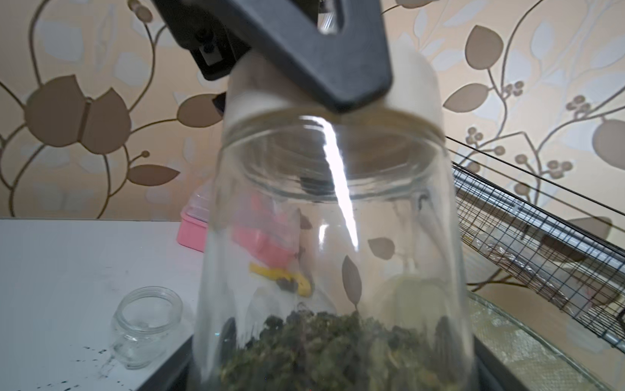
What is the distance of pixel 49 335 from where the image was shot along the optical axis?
0.37 m

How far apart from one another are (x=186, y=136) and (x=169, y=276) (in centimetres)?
34.9

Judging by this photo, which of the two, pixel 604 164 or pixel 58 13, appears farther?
pixel 58 13

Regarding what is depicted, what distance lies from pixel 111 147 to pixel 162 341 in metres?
0.46

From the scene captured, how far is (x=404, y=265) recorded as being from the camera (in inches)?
2.74

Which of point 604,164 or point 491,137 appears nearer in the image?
point 604,164

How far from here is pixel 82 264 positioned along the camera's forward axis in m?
0.49

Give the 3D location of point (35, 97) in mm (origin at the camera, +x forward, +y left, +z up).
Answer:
(515, 520, 173)

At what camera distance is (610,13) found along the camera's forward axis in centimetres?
39.9

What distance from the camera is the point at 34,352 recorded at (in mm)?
352

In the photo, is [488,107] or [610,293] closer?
[610,293]

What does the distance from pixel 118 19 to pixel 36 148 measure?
0.963 feet

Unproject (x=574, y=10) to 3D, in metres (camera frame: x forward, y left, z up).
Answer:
(0.431, -0.487, 0.321)

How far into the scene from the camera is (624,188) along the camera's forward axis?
36.8cm

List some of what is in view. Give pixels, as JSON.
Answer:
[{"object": "clear glass cylindrical jar", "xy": [330, 224]}]

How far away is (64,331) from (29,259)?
0.17 m

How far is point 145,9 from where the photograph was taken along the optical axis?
0.54m

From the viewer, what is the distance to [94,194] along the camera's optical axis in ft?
2.15
